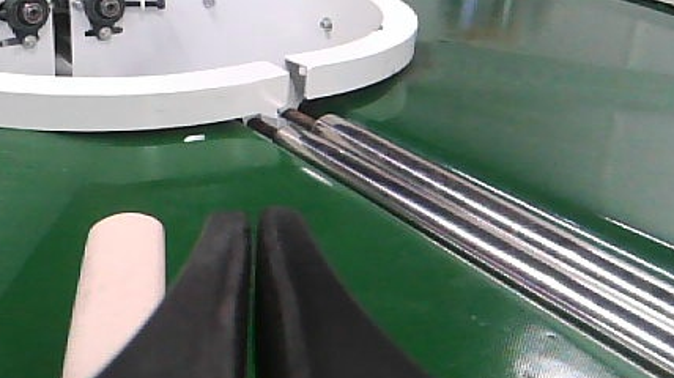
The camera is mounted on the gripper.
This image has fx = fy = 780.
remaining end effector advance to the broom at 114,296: 17.7 cm.
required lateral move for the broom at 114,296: Left.
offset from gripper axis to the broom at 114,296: Left by 5.8 cm, down by 13.8 cm.
